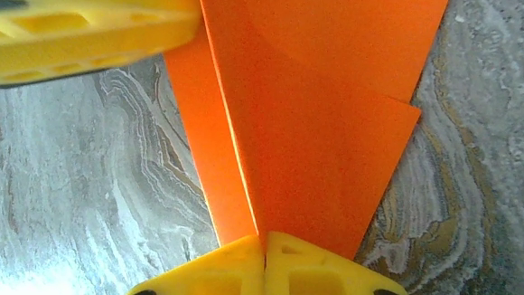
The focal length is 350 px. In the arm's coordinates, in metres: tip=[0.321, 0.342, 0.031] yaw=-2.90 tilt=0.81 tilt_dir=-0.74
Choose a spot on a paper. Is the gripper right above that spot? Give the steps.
Paper: pixel (332, 63)
Going straight down, the gripper lands at: (285, 245)
Offset right in the image ≈ 0.021 m
Offset up in the image ≈ 0.051 m
Image right, in the arm's axes = (cos(yaw), sin(yaw)) = (cos(-2.90), sin(-2.90)) = (-0.971, -0.239)
Image up, in the arm's axes = (-sin(yaw), cos(yaw)) = (0.239, -0.971)
Move = offset right × image right + offset up × image up = 0.021 × (-0.971, -0.239) + 0.051 × (0.239, -0.971) = (-0.008, -0.055) m
New position = tip + move = (0.321, 0.342) + (-0.008, -0.055) = (0.313, 0.287) m
Distance to move = √((-0.008)² + (-0.055)²) = 0.056 m
Lined up (within 0.02 m)? 0.056 ≥ 0.02, so no
